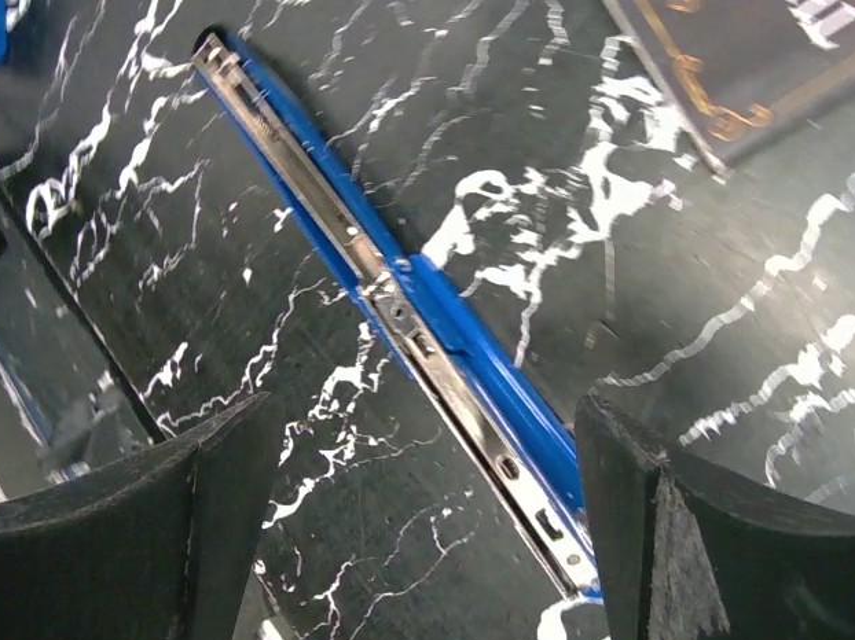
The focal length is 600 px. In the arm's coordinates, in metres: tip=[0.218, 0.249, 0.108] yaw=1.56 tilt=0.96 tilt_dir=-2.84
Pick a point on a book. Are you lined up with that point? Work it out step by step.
Book: at (756, 61)
Spot straight below the gripper: (526, 384)
Error right in the image ≈ 0.082 m
Error up in the image ≈ 0.108 m
Image right, in the arm's axes = (cos(yaw), sin(yaw)) = (cos(1.56), sin(1.56)) = (0.011, 1.000)
Image up, in the arm's axes = (-sin(yaw), cos(yaw)) = (-1.000, 0.011)
Move = error right × image right + error up × image up = 0.082 × (0.011, 1.000) + 0.108 × (-1.000, 0.011) = (-0.107, 0.083) m
Goal = tip + move = (0.218, 0.249) + (-0.107, 0.083) = (0.111, 0.332) m
Length of the move = √((-0.107)² + 0.083²) = 0.135 m
Lined up (within 0.02 m)? 0.135 ≥ 0.02, so no
